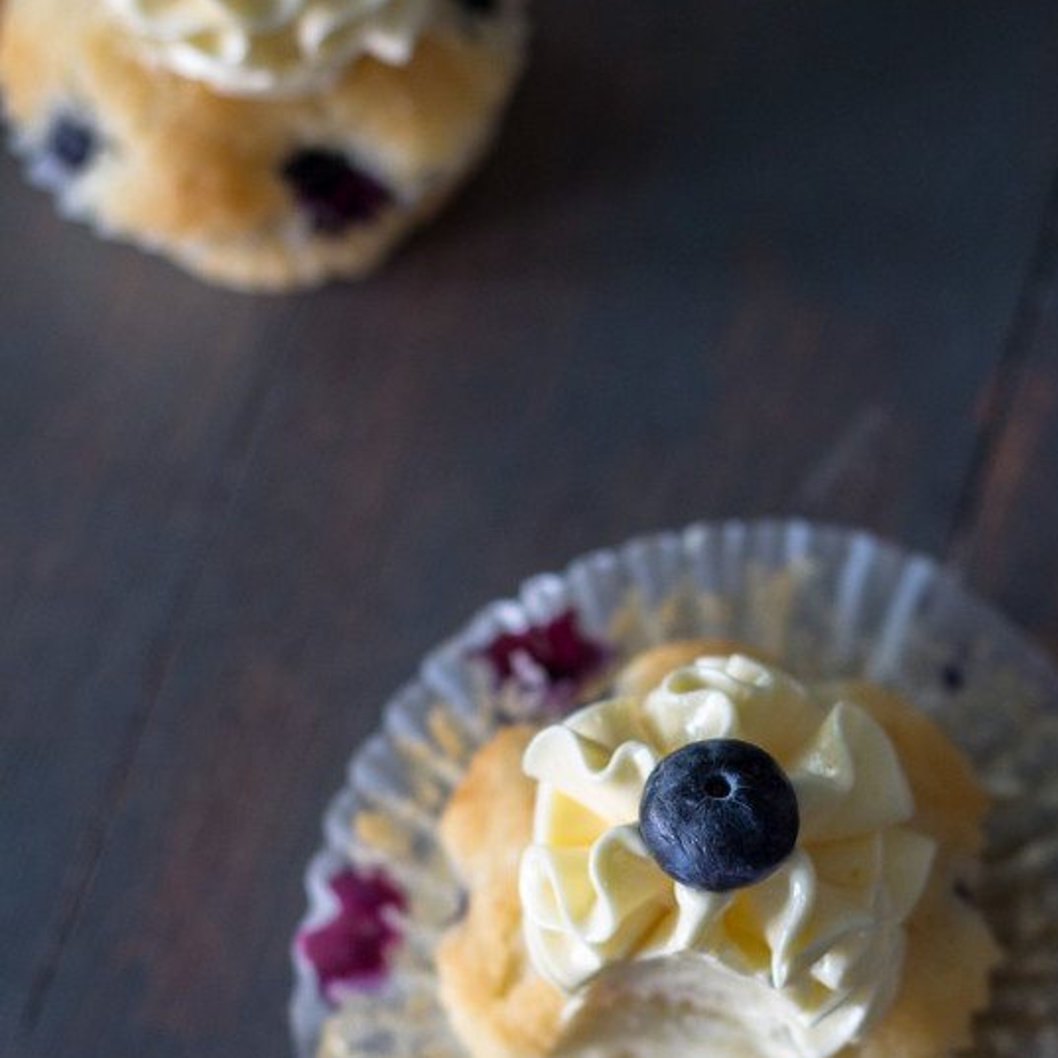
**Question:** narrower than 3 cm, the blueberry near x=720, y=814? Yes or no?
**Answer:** yes

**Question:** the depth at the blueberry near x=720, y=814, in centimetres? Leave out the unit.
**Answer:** 31.7

